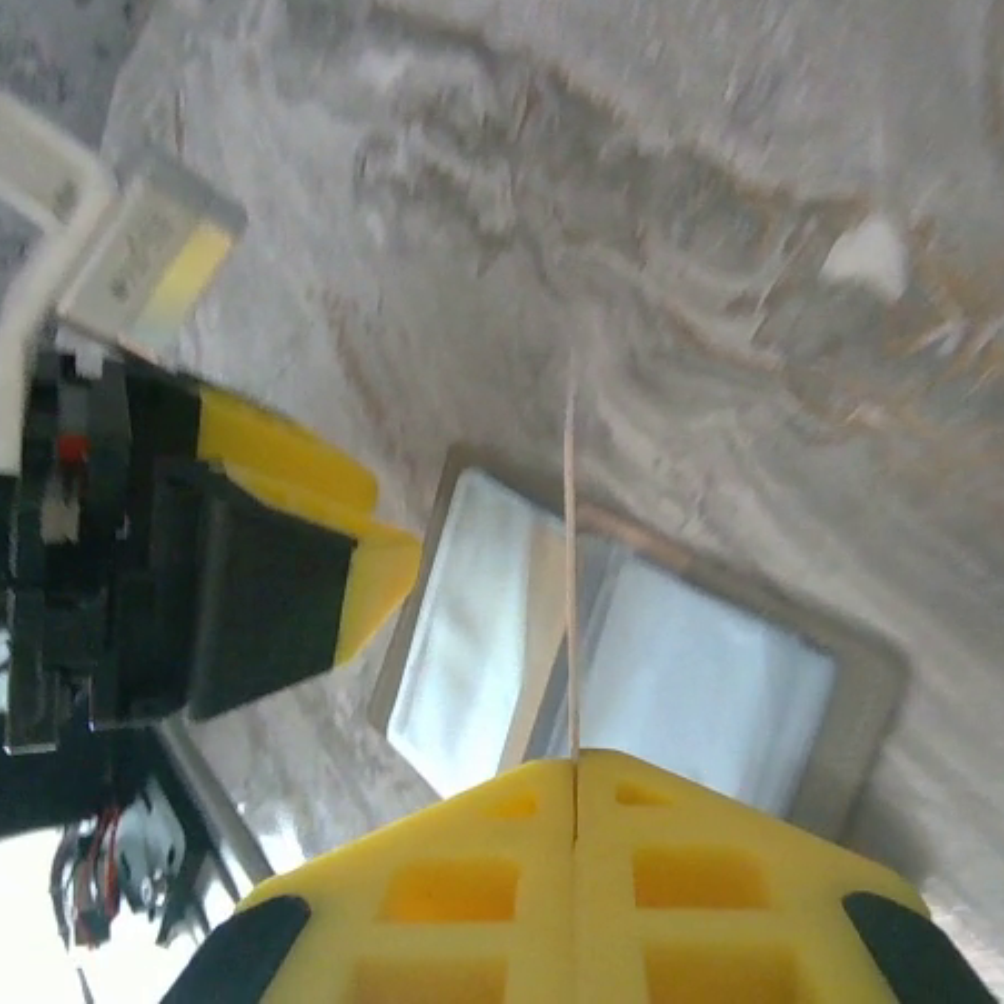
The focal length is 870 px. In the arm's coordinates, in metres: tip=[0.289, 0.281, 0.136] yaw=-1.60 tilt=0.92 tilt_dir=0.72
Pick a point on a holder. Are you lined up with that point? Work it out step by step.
Holder: pixel (716, 667)
Spot straight below the gripper: (951, 711)
Error right in the image ≈ -0.053 m
Error up in the image ≈ 0.009 m
Image right, in the arm's axes = (cos(yaw), sin(yaw)) = (cos(-1.60), sin(-1.60)) = (-0.029, -1.000)
Image up, in the arm's axes = (-sin(yaw), cos(yaw)) = (1.000, -0.029)
Move = error right × image right + error up × image up = -0.053 × (-0.029, -1.000) + 0.009 × (1.000, -0.029) = (0.011, 0.053) m
Goal = tip + move = (0.289, 0.281) + (0.011, 0.053) = (0.300, 0.334) m
Distance to move = √(0.011² + 0.053²) = 0.054 m
Lined up (within 0.02 m)? 0.054 ≥ 0.02, so no
